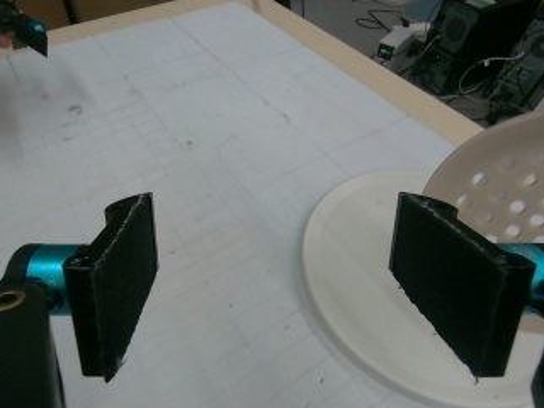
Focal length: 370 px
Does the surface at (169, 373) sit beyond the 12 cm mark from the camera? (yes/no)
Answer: Yes.
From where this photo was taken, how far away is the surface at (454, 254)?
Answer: 8.5 cm.
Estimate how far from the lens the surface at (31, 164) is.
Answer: 35.6 cm.
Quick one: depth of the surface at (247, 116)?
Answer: 42.9 cm.
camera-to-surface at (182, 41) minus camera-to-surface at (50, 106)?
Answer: 11.9 cm.
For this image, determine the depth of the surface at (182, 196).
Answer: 34.4 cm.
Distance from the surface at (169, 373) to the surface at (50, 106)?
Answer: 35.2 cm.
